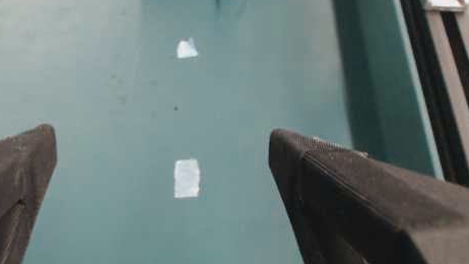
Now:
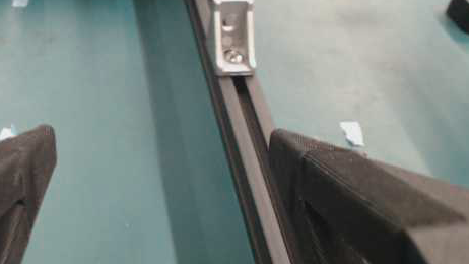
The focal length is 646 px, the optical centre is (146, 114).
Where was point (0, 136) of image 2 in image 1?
[178, 51]
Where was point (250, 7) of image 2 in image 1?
out of view
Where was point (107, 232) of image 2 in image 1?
hidden
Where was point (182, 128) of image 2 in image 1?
[368, 57]
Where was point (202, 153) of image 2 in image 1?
[389, 88]
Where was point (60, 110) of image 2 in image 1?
[238, 26]
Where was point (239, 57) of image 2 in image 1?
out of view
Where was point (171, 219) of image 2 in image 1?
hidden
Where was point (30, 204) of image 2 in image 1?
on the gripper
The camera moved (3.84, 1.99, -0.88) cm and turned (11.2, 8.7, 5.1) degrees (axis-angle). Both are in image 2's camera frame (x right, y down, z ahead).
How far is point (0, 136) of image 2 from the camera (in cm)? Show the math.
Match in image 1: (178, 51)
Lens distortion: small
Corrected for the turn = (178, 51) rotated by (-11.2, -8.7, -5.1) degrees = (79, 180)
Parallax in x = 79 - 0 = 79 px
Pixels from centre = 79 - 146 = -67 px
Depth = (focal length * move right - pixels from centre * move ahead) / parallax = (646 * 3.84 - (-67) * (-0.88)) / 79 = (2480.64 - 58.96) / 79 = 2421.68 / 79 = 30.7 cm
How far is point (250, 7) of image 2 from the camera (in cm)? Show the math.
Match in image 1: out of view, so can't triangulate
Estimated depth: about 29.6 cm
